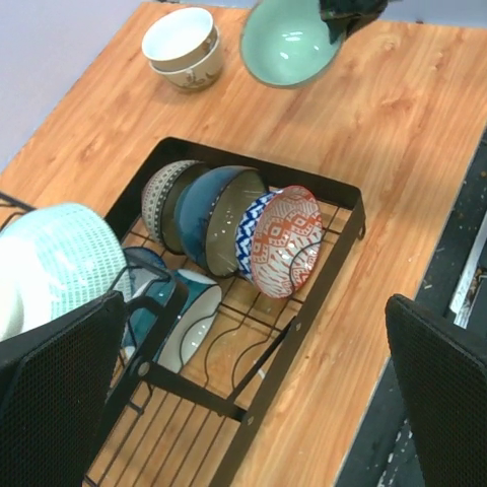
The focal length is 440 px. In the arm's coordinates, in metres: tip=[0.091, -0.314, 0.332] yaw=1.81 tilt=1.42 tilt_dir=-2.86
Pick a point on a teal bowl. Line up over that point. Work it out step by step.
Teal bowl: at (290, 51)
Going straight down, the gripper lands at: (352, 438)
Offset right in the image ~ -0.018 m
Offset up in the image ~ 0.394 m
Image right, in the arm's axes = (cos(yaw), sin(yaw)) = (cos(1.81), sin(1.81)) = (-0.237, 0.972)
Image up, in the arm's axes = (-sin(yaw), cos(yaw)) = (-0.972, -0.237)
Move = offset right * image right + offset up * image up = -0.018 * (-0.237, 0.972) + 0.394 * (-0.972, -0.237) = (-0.379, -0.111) m
Goal = tip + move = (0.091, -0.314) + (-0.379, -0.111) = (-0.288, -0.425) m
Distance to move = sqrt((-0.379)**2 + (-0.111)**2) = 0.395 m
Lined up before moving (within 0.02 m)? 0.395 >= 0.02, so no
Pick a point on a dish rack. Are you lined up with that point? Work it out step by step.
Dish rack: at (183, 418)
Going straight down, the gripper lands at: (352, 438)
Offset right in the image ~ -0.175 m
Offset up in the image ~ 0.023 m
Image right, in the arm's axes = (cos(yaw), sin(yaw)) = (cos(1.81), sin(1.81)) = (-0.237, 0.972)
Image up, in the arm's axes = (-sin(yaw), cos(yaw)) = (-0.972, -0.237)
Move = offset right * image right + offset up * image up = -0.175 * (-0.237, 0.972) + 0.023 * (-0.972, -0.237) = (0.019, -0.176) m
Goal = tip + move = (0.091, -0.314) + (0.019, -0.176) = (0.110, -0.490) m
Distance to move = sqrt(0.019**2 + (-0.176)**2) = 0.177 m
Lined up (within 0.02 m)? 0.177 >= 0.02, so no
